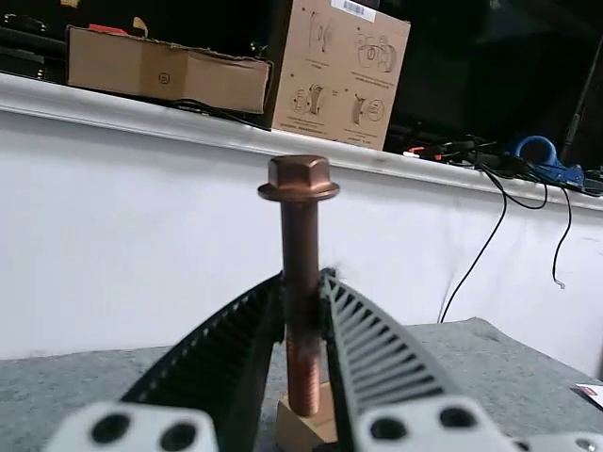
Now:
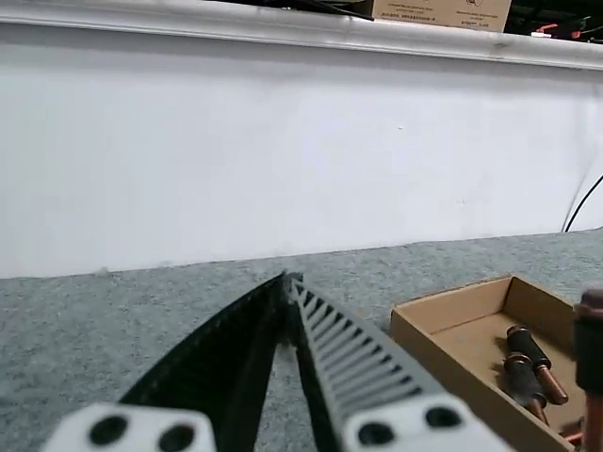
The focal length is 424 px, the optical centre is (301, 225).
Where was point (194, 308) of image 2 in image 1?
[66, 404]
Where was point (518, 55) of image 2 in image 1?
[393, 169]
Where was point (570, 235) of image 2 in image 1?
[445, 326]
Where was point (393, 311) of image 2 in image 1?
[279, 402]
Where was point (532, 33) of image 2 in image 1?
[404, 152]
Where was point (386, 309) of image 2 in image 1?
[275, 400]
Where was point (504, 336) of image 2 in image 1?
hidden
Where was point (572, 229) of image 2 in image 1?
[446, 319]
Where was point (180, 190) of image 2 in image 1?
[65, 273]
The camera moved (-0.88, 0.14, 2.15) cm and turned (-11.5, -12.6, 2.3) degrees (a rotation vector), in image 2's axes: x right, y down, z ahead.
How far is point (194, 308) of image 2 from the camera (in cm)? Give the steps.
Match in image 1: (66, 404)
Lens distortion: small
Without the rotation = (66, 404) rotated by (11.5, 12.6, -2.3) degrees = (191, 306)
Shift in x = 191 - 194 = -3 px, too small to triangulate
Depth by eye: about 39.9 cm
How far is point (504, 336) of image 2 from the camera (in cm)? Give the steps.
Match in image 1: hidden, so can't triangulate
Depth by eye: about 38.4 cm
